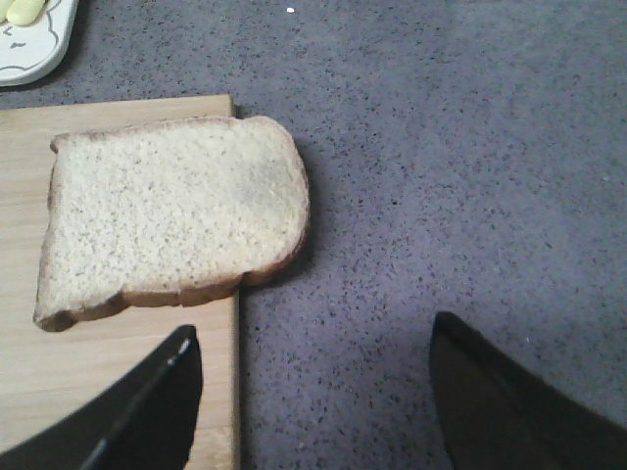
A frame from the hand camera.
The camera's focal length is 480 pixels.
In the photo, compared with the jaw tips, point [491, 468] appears lower.
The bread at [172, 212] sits 167 millimetres from the gripper's fingertips.
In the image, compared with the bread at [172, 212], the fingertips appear lower.
